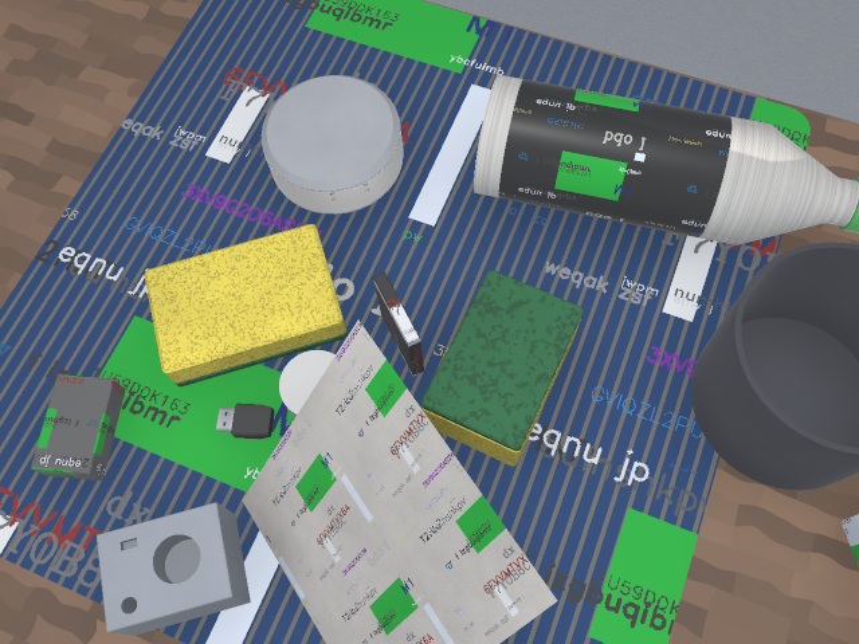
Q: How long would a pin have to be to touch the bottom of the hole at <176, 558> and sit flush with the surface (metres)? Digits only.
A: 0.02
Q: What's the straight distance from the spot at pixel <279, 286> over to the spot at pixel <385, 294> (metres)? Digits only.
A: 0.07
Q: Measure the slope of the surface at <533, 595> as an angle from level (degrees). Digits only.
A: 54
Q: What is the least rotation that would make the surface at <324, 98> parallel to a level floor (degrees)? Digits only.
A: 0
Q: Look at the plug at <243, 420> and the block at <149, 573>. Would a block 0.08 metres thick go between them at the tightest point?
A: No
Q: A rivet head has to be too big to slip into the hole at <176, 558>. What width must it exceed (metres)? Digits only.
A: 0.02
